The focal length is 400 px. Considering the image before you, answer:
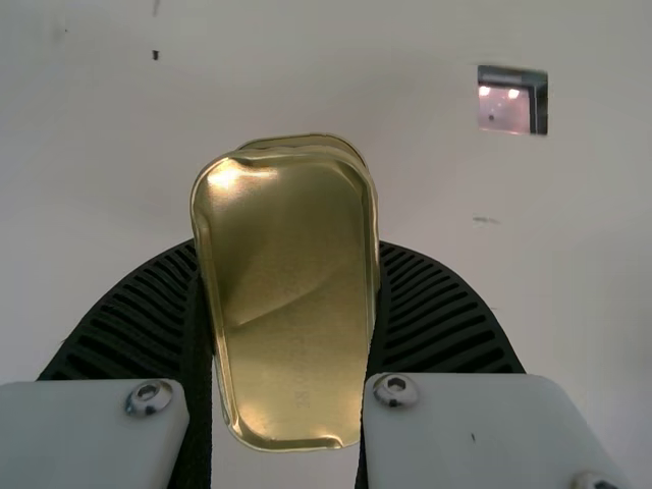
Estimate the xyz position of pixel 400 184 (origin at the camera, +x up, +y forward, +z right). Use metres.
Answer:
(0.038, 0.287, 0.054)

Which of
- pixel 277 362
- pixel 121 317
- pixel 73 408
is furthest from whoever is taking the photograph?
pixel 277 362

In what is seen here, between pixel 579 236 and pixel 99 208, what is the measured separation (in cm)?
35.2

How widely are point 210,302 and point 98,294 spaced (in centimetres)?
17.9

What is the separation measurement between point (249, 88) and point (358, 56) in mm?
82

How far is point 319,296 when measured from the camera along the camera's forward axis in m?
0.11

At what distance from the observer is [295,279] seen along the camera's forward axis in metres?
0.11

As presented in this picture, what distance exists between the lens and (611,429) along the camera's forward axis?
1.025ft

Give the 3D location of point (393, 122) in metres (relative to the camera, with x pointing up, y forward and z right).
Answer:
(0.084, 0.288, 0.049)

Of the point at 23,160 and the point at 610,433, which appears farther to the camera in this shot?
the point at 610,433

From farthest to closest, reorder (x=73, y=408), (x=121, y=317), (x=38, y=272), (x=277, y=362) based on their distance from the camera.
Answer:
(x=38, y=272), (x=277, y=362), (x=121, y=317), (x=73, y=408)

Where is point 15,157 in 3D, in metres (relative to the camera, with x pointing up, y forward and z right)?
(0.050, 0.243, -0.192)

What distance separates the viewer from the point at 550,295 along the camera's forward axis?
1.006 ft

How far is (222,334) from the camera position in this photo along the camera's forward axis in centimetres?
11.1

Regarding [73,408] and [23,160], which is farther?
[23,160]

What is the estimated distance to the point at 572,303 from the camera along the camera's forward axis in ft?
1.02

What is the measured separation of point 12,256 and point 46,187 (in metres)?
0.05

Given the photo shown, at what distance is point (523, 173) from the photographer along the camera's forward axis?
307mm

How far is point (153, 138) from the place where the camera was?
25.8 centimetres

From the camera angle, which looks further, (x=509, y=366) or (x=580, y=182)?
(x=580, y=182)

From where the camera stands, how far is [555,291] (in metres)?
0.31

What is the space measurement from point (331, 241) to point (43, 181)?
0.751 ft

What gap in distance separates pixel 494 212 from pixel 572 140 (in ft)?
0.31
